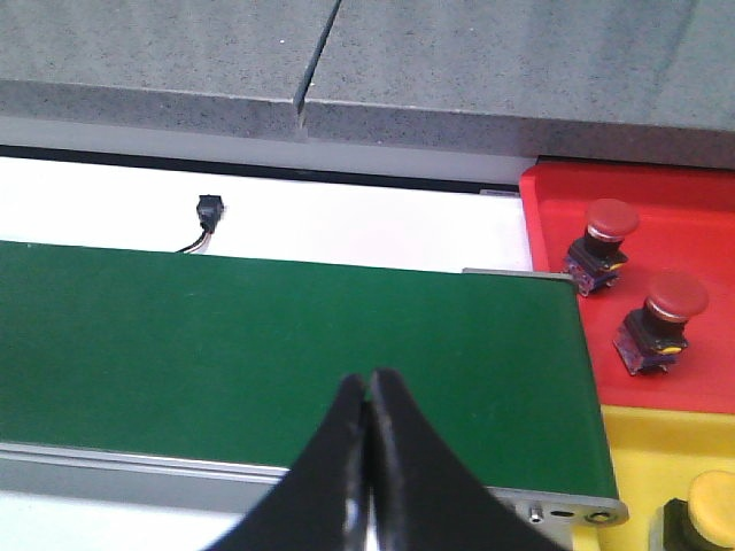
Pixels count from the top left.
1. How far ahead along the tool axis is the yellow button located at (713,488) from the TCP in millimetres?
130 mm
2. Figure out whether the black plug located at (210,207) lies left or right of the hand.
left
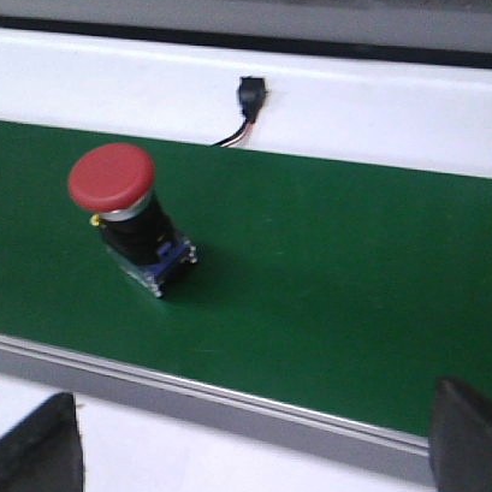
3. How far ahead along the tool axis is the red-domed button located at (112,177) from the TCP in millimetres?
137 mm
4. Figure out whether the red-domed button located at (112,177) lies left or right of the hand.
left
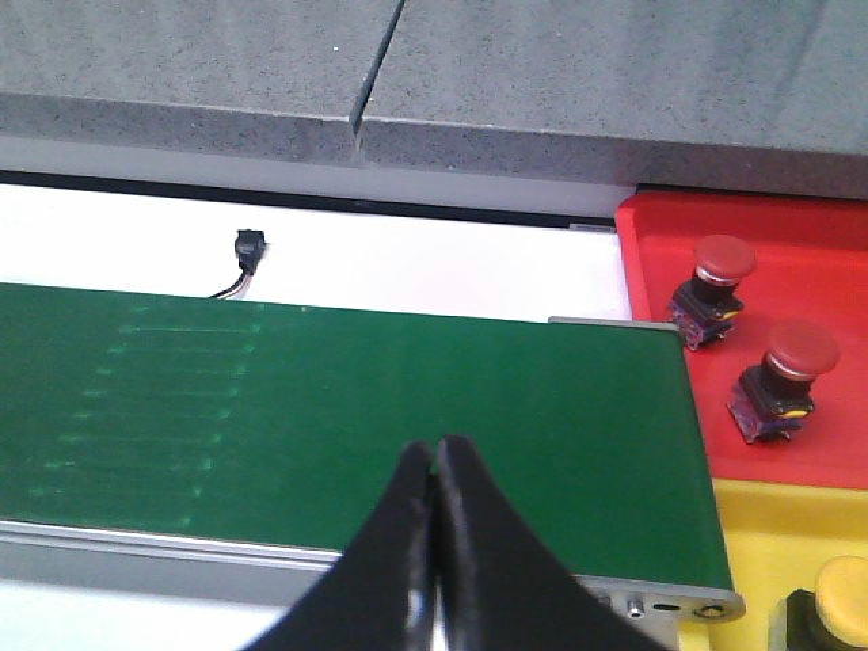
5. How far ahead along the tool axis is the small black connector located at (251,244) from the TCP in millimetres?
407 mm
6. Figure out whether the red-domed button located at (724,257) lies left or right of the hand.
right
